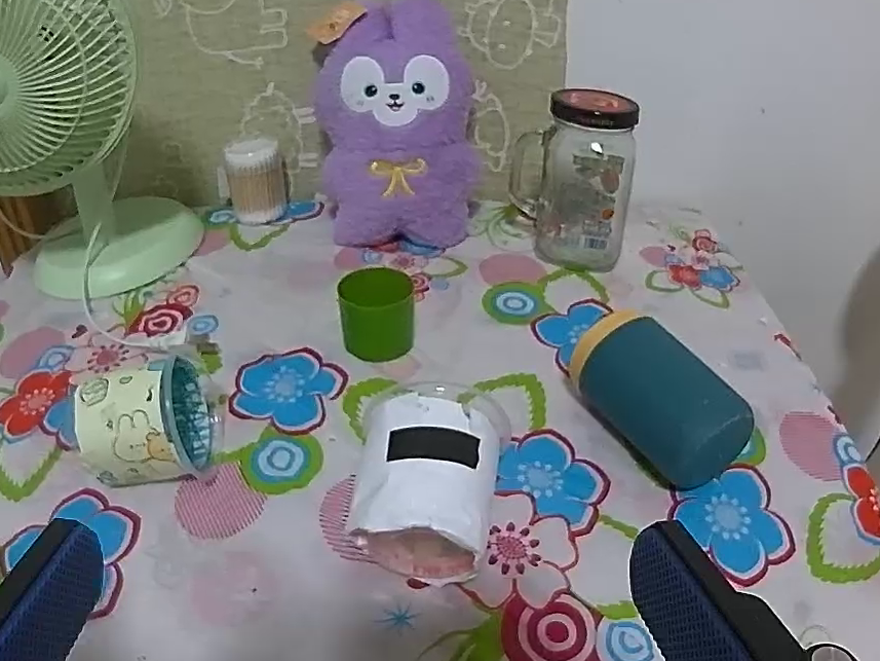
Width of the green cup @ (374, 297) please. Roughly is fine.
roughly 5 centimetres
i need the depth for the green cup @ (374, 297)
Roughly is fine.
roughly 45 centimetres
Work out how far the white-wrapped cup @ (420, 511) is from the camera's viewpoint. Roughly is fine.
roughly 26 centimetres
